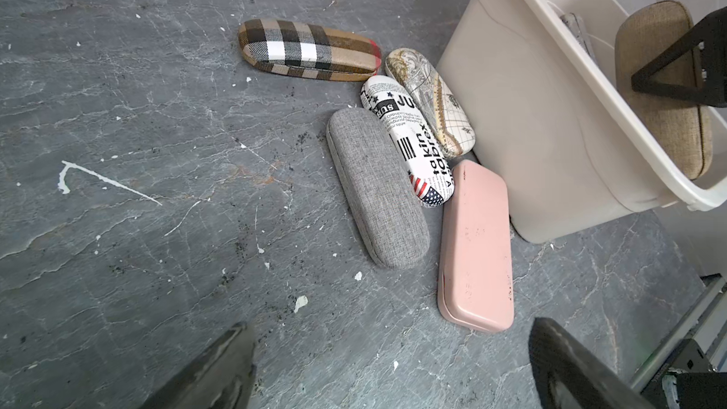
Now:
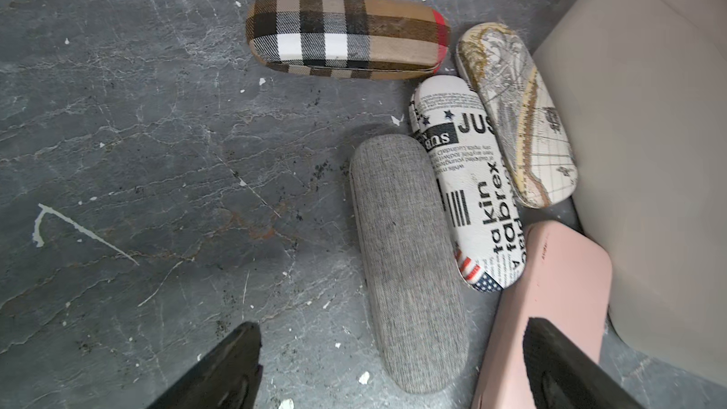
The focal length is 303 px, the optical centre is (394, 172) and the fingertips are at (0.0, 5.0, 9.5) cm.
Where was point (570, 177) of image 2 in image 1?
[471, 134]
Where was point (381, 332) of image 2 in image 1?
[369, 227]
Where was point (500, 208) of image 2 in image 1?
[432, 149]
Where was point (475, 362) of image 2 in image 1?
[434, 259]
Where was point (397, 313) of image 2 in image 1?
[379, 210]
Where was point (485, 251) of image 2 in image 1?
[428, 173]
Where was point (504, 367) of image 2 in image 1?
[454, 247]
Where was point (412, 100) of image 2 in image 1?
[362, 90]
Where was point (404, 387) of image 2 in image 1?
[391, 263]
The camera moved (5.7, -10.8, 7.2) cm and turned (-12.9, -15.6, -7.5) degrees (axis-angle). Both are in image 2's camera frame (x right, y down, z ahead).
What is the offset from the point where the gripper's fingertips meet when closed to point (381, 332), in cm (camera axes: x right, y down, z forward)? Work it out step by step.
Match in image 1: (369, 227)
Lens distortion: small
With the camera's turn undone = (369, 227) rotated by (12.9, 15.6, 7.5) degrees = (450, 160)
Parallax in y = 160 − 332 = -172 px
Pixels from centre = 160 − 172 = -12 px
Depth = (focal length × move down − pixels from centre × move ahead) / parallax = (303 × (-10.8) − (-12) × 7.2) / (-172) = (-3272.4 − (-86.4)) / (-172) = -3186 / (-172) = 18.5 cm
Right of the camera ≈ -0.8 cm
Down from the camera ≈ 9.1 cm
Offset = (right, down, depth) − fingertips = (-0.8, 9.1, 18.5) − (0.0, 5.0, 9.5) = (-0.8, 4.1, 9.0) cm
Would the fingertips close on that exact spot? no
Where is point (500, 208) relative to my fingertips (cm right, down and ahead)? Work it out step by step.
Match in image 1: (432, 149)
Lens distortion: small
With the camera's turn undone = (432, 149) rotated by (12.9, 15.6, 7.5) degrees = (533, 85)
Parallax in y = 85 − 208 = -123 px
Pixels from centre = 85 − 172 = -87 px
Depth = (focal length × move down − pixels from centre × move ahead) / parallax = (303 × (-10.8) − (-87) × 7.2) / (-123) = (-3272.4 − (-626.4)) / (-123) = -2646 / (-123) = 21.5 cm
Right of the camera ≈ 7.6 cm
Down from the camera ≈ 2.3 cm
Offset = (right, down, depth) − fingertips = (7.6, 2.3, 21.5) − (0.0, 5.0, 9.5) = (7.6, -2.7, 12.0) cm
Would the fingertips close on that exact spot? no
